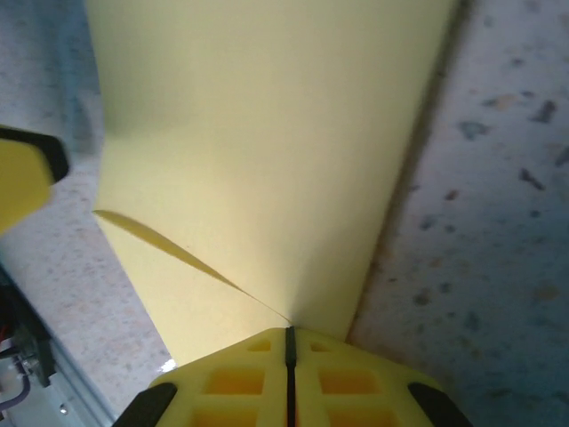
The distance between the lens and the spot at pixel (245, 247) is 3.9 in.
In the real scene, the spot at pixel (39, 295) and the spot at pixel (88, 100) are separated by 8.3 in, point to point.
The spot at pixel (164, 212) has a depth from the camera of 4.8 in.
In camera coordinates, the spot at pixel (19, 97) has a depth of 7.3 in.
The spot at pixel (88, 100) appears at a camera distance of 5.5 in.
The distance between the lens and the spot at pixel (219, 320) is 4.6 in.
In this image, the depth of the spot at pixel (60, 312) is roughly 9.8 in.
